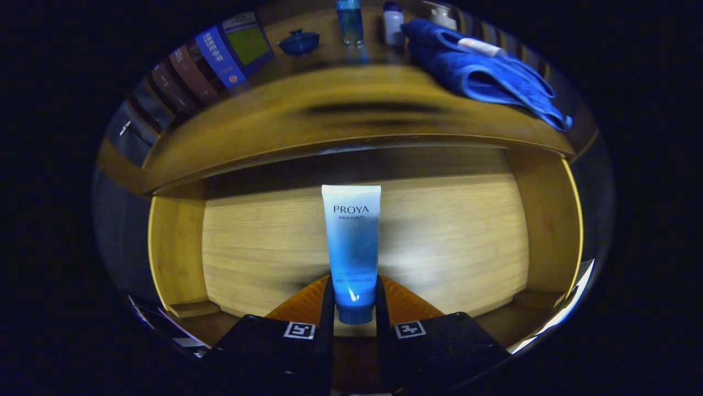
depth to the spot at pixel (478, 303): 5.7 inches
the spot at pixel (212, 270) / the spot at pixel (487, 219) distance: 14.3 inches
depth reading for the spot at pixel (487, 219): 6.2 inches
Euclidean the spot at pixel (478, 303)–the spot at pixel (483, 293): 0.6 inches
